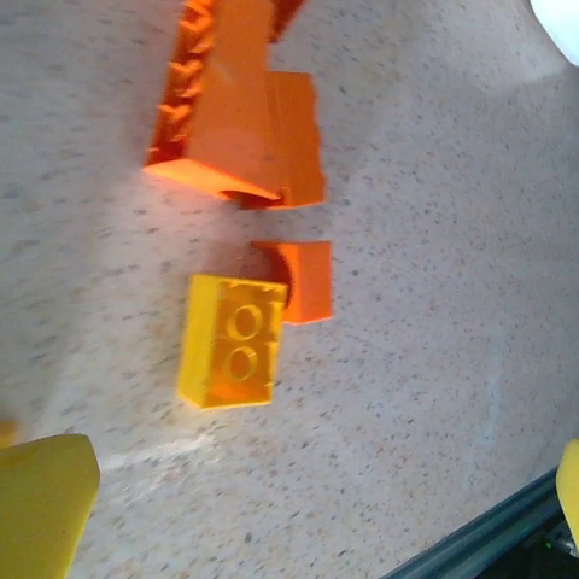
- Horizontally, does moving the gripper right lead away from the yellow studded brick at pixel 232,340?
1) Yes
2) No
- 1
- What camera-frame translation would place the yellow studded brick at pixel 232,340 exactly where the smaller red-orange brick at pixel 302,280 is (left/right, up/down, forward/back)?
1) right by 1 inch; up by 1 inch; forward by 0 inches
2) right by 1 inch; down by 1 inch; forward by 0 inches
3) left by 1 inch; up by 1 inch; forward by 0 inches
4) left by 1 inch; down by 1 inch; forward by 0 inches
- 1
